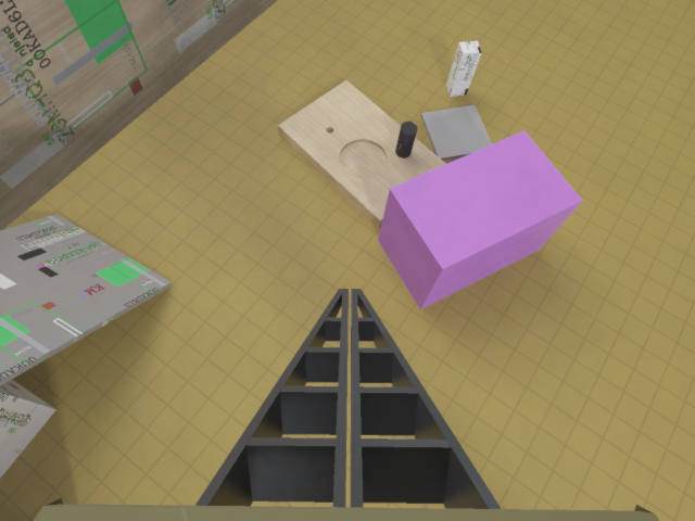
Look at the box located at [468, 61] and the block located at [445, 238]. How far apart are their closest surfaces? 11.3 cm
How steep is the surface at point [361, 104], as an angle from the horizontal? 0°
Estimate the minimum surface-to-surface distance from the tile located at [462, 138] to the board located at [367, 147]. 0.6 cm
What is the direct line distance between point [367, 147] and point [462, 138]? 9.4 cm
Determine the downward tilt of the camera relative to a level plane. 65°
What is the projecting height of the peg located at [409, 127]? 3.3 cm
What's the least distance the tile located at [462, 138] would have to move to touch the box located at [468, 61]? 1.6 cm
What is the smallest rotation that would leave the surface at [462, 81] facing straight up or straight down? 90°
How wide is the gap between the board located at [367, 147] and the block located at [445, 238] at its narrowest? 0.9 cm
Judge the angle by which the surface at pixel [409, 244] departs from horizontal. 90°
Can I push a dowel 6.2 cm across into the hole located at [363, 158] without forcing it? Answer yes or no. No
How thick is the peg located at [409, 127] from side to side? 1.5 cm
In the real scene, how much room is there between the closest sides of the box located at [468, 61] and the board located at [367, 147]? 7.4 cm
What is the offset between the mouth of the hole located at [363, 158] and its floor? 0.4 cm
